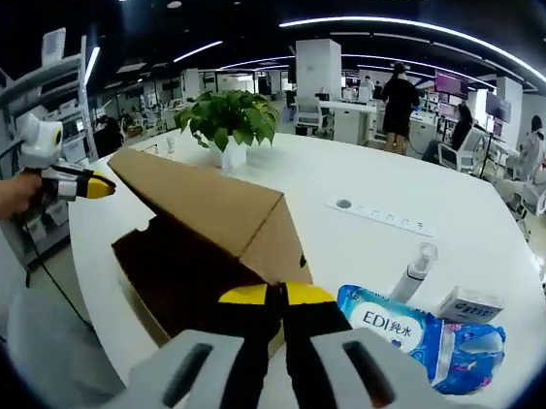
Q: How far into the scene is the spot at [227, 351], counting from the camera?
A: ~0.053 m
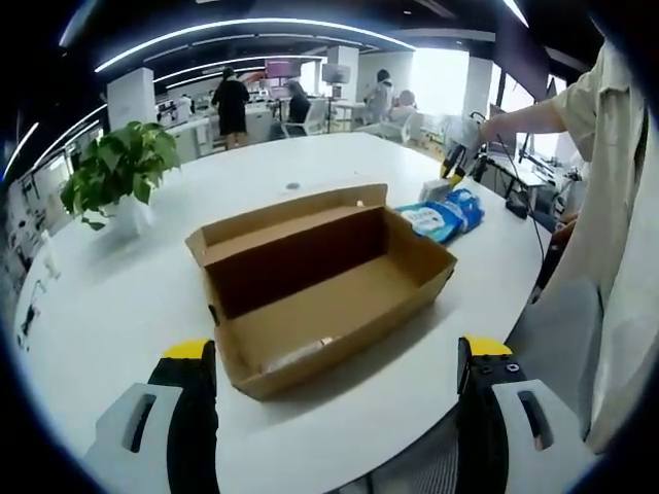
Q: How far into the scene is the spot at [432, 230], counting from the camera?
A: ~0.402 m
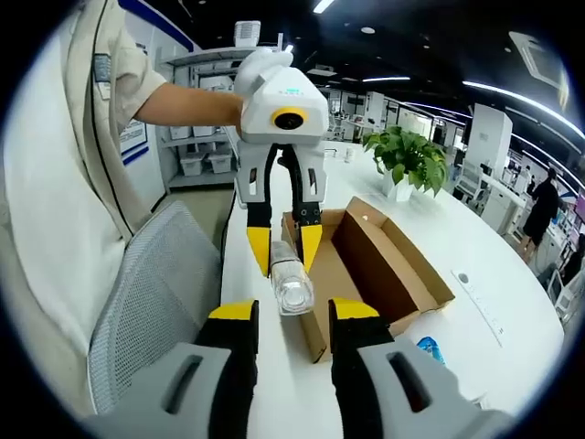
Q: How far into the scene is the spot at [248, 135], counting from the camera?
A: ~0.156 m
